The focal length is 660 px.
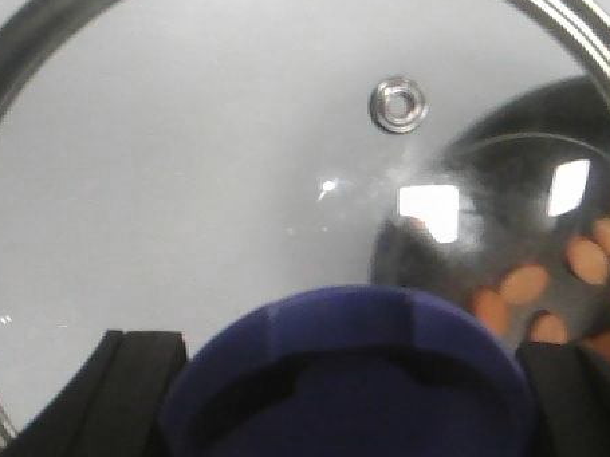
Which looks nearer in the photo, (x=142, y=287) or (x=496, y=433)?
(x=496, y=433)

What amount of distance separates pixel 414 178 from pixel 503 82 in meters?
0.07

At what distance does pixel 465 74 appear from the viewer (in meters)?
0.33

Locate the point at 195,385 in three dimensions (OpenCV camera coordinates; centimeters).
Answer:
(-1.5, 2.1, 8.9)

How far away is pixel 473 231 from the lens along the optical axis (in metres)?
0.32

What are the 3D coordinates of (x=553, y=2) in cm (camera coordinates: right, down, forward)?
(5.8, -5.3, 15.3)

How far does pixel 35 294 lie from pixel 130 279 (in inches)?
1.72

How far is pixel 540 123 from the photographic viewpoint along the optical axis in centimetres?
30.6

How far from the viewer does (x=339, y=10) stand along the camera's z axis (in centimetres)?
32.5

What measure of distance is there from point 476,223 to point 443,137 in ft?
0.15

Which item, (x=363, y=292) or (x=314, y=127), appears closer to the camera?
(x=363, y=292)

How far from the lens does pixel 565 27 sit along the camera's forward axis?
0.15m

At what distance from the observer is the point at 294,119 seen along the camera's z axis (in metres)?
0.33

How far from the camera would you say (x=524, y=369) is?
0.322 ft

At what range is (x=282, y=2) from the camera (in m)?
0.32

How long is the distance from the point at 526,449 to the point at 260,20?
0.891 ft

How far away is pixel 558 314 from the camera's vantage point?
0.32 m

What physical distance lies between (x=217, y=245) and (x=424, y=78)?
13.1cm

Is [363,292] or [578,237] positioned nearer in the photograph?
[363,292]

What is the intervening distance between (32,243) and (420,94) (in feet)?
0.65

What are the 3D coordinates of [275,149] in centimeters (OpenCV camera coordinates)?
(-1.4, -3.9, 32.5)
